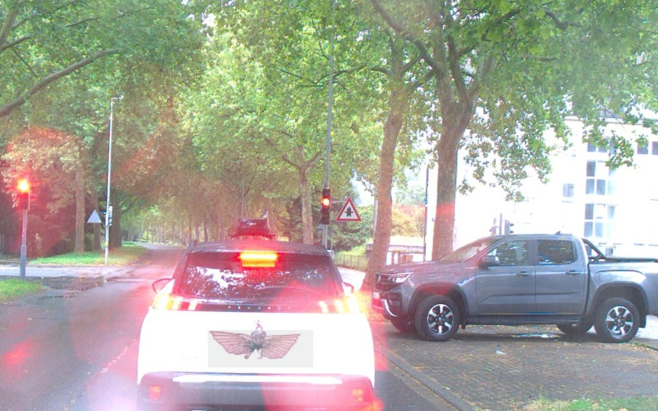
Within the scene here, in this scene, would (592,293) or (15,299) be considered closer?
(592,293)

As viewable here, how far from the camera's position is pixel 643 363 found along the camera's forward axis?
12.8m

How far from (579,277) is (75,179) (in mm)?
49712

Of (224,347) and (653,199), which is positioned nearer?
(224,347)

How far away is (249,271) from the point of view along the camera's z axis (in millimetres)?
6134

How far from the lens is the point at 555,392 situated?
9.59 metres

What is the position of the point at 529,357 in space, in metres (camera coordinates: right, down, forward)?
(2.90, 2.11, 13.02)

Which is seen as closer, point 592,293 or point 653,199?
point 592,293

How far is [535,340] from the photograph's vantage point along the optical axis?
15709 mm

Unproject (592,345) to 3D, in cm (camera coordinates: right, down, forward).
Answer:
(440, 224, 1508)

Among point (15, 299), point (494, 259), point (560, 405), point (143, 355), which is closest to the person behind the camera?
point (143, 355)

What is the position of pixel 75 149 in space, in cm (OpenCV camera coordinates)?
(-1537, -329, 5344)

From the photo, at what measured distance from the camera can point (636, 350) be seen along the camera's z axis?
47.1ft

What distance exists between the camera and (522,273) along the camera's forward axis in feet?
51.1

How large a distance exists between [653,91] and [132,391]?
1638 centimetres

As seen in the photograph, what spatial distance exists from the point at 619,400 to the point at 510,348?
5.75 metres

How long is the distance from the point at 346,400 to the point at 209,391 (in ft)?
3.14

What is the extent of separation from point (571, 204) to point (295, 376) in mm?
52573

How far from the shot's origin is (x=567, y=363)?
1251 cm

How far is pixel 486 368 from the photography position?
1174 centimetres

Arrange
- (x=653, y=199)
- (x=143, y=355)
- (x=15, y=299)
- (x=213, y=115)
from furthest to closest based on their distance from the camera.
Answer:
(x=653, y=199)
(x=213, y=115)
(x=15, y=299)
(x=143, y=355)

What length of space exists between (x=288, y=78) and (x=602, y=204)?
2916cm

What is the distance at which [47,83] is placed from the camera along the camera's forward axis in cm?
3030
